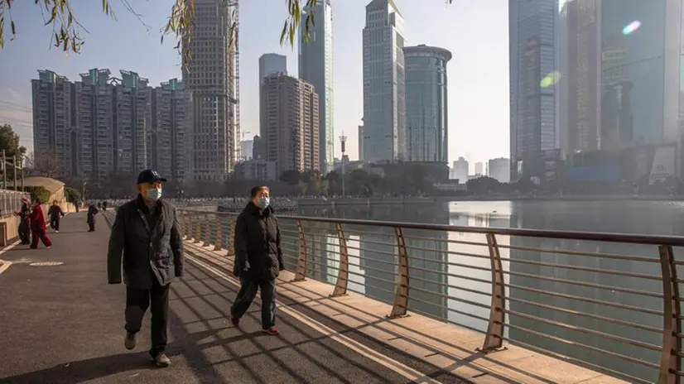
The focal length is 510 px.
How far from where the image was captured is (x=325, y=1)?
563 centimetres

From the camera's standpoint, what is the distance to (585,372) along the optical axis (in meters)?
4.42

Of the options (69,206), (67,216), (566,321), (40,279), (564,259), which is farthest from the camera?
(69,206)

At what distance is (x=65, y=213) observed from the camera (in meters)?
55.0

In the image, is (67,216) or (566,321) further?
(67,216)

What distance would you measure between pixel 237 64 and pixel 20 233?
566 inches

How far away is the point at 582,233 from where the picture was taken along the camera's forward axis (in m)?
4.19

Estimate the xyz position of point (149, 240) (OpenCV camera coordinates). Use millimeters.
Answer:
(-1760, 443, 4652)

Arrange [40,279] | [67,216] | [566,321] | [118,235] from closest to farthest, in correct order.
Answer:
1. [118,235]
2. [40,279]
3. [566,321]
4. [67,216]

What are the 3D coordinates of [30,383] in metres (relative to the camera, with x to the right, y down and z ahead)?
(-2.64, 1.62, 4.31)

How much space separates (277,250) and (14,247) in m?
15.3

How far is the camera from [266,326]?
5926mm

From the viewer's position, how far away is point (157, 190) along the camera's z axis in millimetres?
4734

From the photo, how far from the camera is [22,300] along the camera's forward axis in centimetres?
804

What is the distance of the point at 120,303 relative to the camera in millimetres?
7797

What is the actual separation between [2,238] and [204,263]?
1046 centimetres

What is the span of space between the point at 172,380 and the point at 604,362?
16340 millimetres

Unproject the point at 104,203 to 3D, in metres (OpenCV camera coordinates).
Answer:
(-28.10, 1.32, 60.28)

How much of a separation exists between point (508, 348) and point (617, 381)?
3.96 feet

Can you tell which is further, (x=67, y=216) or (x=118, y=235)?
(x=67, y=216)

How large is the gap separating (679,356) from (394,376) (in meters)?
2.16

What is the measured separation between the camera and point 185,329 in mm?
6176

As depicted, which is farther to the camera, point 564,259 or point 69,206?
point 69,206
